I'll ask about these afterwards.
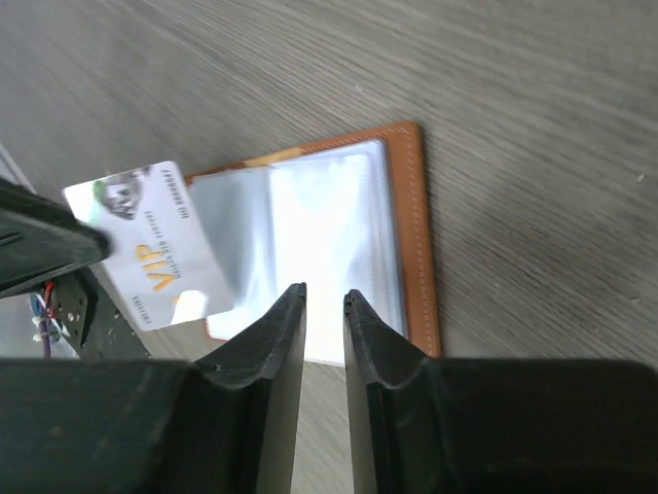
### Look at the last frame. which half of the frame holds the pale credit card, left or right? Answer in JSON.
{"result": "left"}

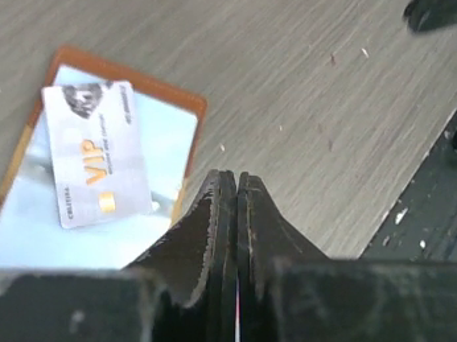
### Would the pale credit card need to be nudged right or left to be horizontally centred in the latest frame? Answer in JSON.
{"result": "right"}

